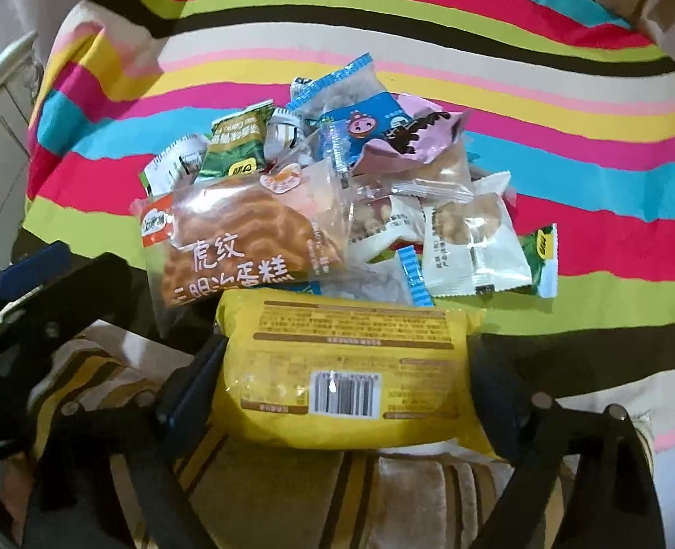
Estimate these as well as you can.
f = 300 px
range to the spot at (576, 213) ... 0.182 m.
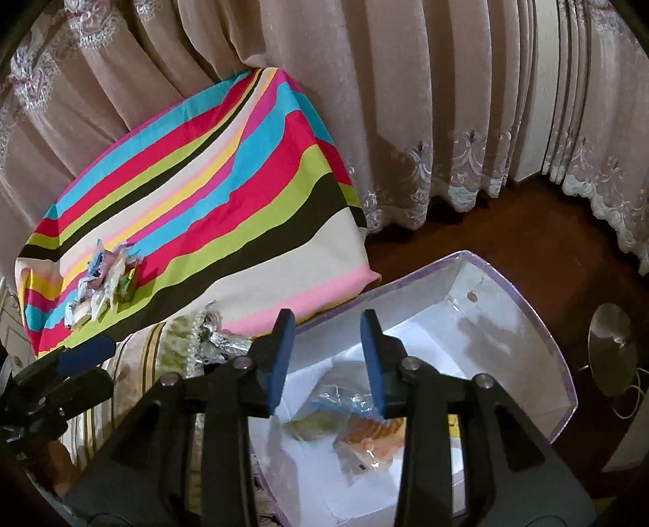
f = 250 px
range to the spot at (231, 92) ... 0.500 m.
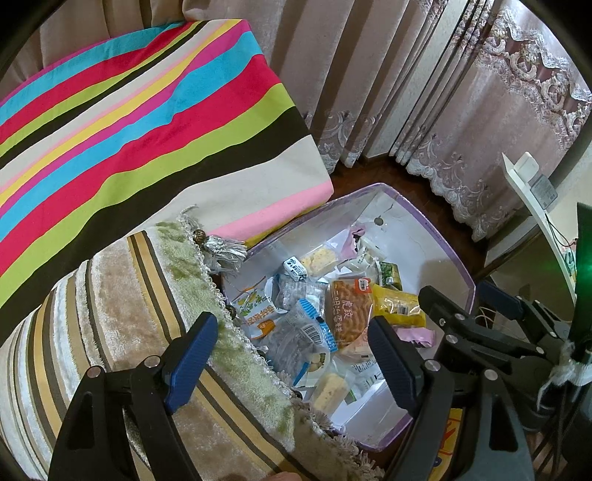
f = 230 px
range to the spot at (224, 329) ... 0.132 m.
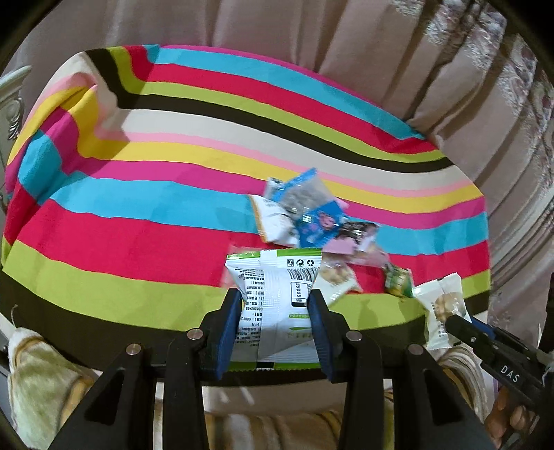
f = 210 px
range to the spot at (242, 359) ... 0.094 m.
